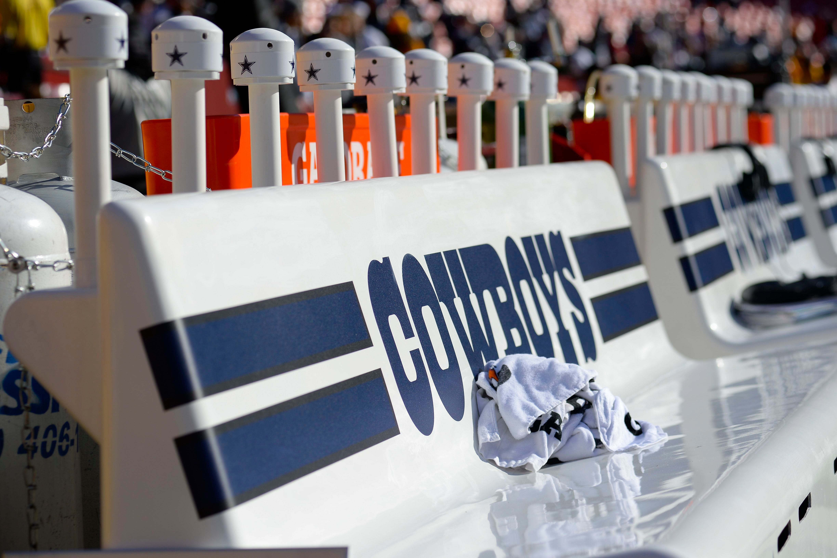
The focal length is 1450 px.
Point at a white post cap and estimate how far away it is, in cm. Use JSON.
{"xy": [187, 48], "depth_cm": 272.4}
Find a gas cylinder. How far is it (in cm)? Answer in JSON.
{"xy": [52, 160], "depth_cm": 321.3}
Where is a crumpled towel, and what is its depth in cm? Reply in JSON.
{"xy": [551, 415], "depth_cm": 298.7}
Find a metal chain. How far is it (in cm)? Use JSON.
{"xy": [29, 456], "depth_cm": 262.9}
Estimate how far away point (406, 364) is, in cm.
284.0
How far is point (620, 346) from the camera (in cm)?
381.6
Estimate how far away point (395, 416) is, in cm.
275.4
